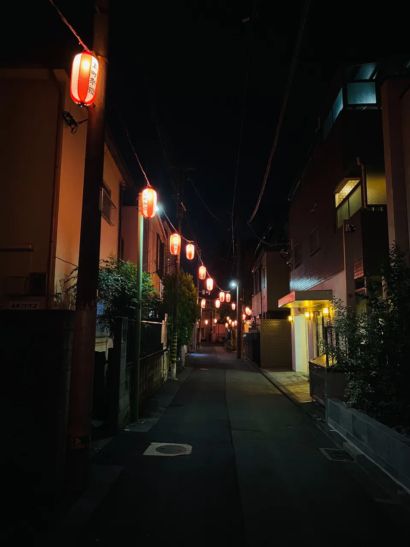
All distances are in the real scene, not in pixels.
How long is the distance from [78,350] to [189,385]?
37.0 ft

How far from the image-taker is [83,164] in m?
10.6

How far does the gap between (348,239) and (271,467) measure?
7548 mm

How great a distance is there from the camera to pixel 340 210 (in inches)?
527

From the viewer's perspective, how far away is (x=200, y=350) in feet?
152

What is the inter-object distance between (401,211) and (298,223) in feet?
36.2

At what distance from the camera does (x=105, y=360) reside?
8852 mm

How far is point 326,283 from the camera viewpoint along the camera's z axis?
47.9 ft

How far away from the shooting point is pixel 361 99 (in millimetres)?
13211

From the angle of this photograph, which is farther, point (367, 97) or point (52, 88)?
point (367, 97)

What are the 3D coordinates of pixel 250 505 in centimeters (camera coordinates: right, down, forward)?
(56, 283, 473)

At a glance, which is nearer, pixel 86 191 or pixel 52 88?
pixel 86 191

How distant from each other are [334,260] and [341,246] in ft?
3.14

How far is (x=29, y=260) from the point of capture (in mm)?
8641

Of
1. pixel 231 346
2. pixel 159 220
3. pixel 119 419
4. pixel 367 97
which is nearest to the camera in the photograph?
pixel 119 419

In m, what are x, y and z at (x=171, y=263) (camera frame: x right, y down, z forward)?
(-2.55, -0.76, 29.58)

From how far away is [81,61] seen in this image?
6539 mm

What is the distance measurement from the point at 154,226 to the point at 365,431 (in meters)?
19.4

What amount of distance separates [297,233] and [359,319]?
12.7 m

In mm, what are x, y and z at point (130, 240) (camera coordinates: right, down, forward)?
(-3421, -1511, 17750)

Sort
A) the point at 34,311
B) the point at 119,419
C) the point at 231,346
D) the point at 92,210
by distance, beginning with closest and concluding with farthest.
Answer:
the point at 34,311
the point at 92,210
the point at 119,419
the point at 231,346

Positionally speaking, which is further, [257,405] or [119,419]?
[257,405]

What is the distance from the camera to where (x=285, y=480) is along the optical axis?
5629 millimetres
